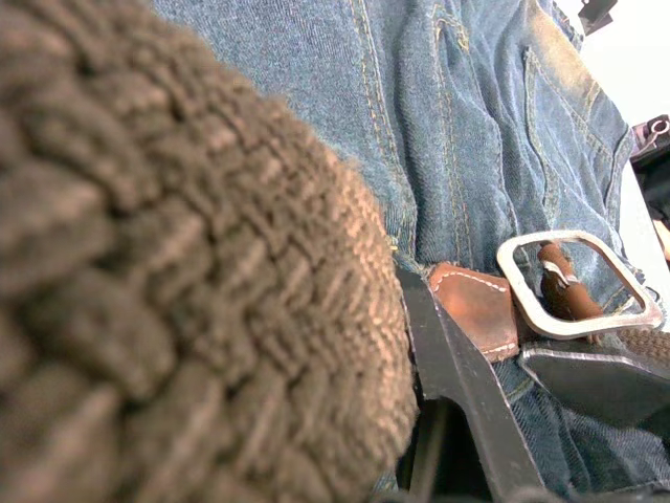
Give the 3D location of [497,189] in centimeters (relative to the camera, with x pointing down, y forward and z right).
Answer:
(-2.6, 16.7, 6.6)

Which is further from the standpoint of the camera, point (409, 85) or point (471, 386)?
point (409, 85)

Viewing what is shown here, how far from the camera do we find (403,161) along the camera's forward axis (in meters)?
0.143

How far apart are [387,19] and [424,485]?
0.543ft

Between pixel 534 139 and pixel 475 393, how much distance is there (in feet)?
0.741

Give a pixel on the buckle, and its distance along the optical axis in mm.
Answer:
(576, 283), 146 mm

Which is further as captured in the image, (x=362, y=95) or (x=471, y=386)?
(x=362, y=95)

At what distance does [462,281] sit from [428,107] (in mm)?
74

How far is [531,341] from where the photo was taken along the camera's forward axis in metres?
0.126

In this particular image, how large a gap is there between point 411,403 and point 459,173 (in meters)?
0.116

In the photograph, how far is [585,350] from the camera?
13.4 cm

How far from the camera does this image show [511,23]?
27.2cm

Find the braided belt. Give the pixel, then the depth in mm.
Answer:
[187, 272], 43 mm

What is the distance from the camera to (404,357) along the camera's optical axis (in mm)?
64

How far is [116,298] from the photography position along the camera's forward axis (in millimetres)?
39

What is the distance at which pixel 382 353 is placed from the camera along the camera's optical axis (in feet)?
0.192

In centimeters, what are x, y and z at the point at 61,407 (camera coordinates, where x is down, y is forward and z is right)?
(1.4, 3.6, -2.4)

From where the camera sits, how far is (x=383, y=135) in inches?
5.55

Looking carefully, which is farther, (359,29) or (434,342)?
(359,29)
